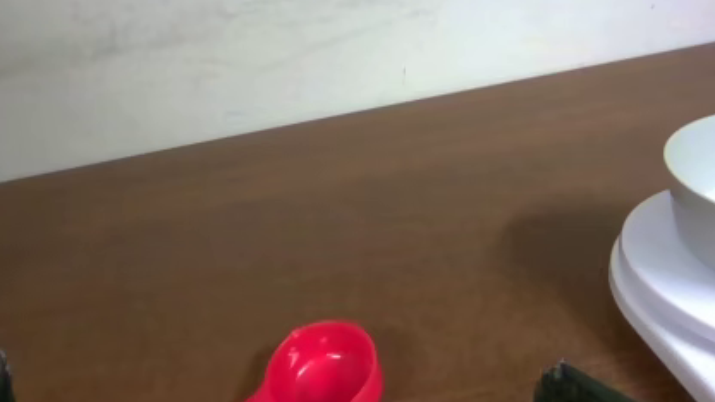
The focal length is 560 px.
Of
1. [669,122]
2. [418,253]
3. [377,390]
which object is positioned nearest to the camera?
[377,390]

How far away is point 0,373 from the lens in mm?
85

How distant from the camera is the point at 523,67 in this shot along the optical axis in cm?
63.6

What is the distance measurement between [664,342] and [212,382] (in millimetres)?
236

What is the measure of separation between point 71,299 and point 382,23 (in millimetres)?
404

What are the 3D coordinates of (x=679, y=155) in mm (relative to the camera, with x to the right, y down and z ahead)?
(164, -24, 310)

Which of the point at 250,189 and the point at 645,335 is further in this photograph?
the point at 250,189

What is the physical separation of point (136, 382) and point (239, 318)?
0.245 ft

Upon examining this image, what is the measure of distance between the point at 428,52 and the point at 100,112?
14.47 inches

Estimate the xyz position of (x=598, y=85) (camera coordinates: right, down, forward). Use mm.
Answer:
(241, -118, 597)

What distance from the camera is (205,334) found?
353mm

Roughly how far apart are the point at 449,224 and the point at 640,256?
135mm

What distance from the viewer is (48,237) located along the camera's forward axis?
1.586ft

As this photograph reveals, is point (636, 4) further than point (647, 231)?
Yes

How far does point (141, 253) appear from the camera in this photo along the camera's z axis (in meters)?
0.443

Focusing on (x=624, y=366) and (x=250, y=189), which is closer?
(x=624, y=366)

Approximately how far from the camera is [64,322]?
1.244ft

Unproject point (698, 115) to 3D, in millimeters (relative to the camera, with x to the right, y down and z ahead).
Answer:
(286, -72, 510)

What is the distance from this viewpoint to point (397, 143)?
54.9 cm

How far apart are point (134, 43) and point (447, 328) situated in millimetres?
437

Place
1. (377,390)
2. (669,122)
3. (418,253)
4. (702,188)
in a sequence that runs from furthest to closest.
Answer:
(669,122)
(418,253)
(702,188)
(377,390)

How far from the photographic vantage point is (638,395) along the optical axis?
0.284m

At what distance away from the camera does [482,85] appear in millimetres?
640
